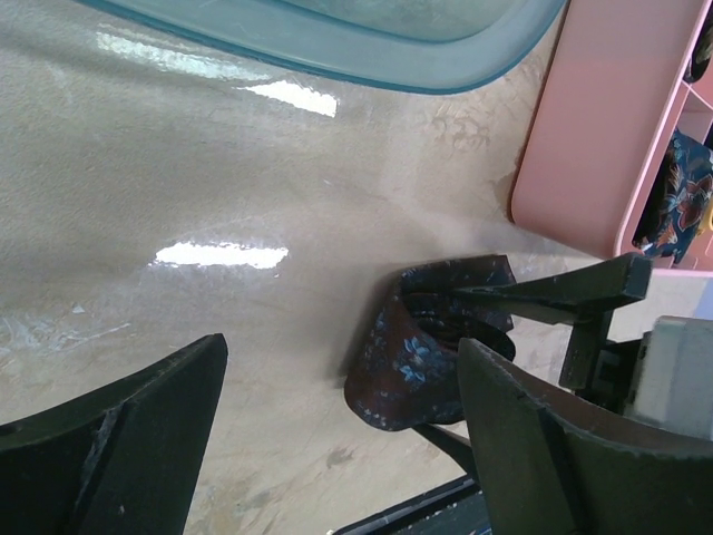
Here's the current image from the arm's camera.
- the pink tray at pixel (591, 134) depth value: 25.5 cm.
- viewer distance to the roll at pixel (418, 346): 22.1 cm.
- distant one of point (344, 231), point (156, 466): Point (344, 231).
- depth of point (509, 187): 30.4 cm.
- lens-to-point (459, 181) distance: 27.2 cm.
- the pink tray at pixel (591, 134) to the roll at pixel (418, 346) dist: 16.3 cm.
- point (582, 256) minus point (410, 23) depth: 27.4 cm.
